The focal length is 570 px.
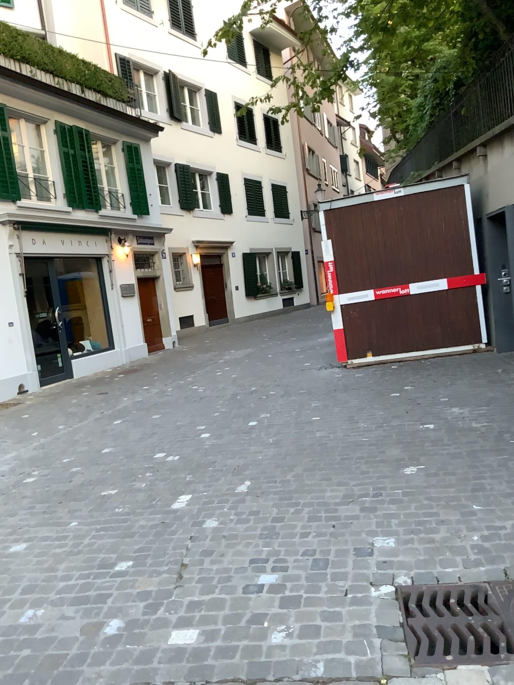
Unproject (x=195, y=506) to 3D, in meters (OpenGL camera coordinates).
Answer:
(-0.39, -1.11, -3.72)

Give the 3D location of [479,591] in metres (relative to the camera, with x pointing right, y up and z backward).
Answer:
(0.94, -1.08, -2.40)

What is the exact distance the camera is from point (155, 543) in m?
3.21

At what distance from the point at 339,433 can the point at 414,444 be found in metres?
0.79

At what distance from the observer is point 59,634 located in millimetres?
2461

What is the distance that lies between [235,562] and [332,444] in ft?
6.41

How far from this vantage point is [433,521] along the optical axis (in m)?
3.01

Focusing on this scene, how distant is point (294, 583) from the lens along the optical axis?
2.59m

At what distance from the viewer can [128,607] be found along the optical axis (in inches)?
102

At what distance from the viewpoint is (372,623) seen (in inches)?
88.4

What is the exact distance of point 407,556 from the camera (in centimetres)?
271

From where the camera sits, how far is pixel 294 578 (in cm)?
264

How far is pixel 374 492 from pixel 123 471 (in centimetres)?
218

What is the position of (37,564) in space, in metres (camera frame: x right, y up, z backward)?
(-1.20, -1.27, -3.14)

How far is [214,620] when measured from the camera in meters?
2.39
